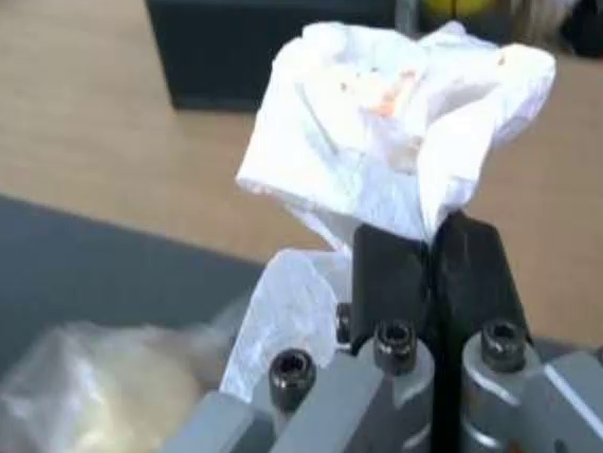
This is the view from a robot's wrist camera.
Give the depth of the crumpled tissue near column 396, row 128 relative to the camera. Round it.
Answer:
0.12 m.
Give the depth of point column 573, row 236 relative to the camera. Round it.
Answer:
0.36 m.
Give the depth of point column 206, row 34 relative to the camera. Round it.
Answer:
0.44 m.
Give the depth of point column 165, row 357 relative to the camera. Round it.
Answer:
0.28 m.
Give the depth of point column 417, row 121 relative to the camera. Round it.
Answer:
0.12 m.
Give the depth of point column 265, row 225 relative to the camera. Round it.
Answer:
0.40 m.
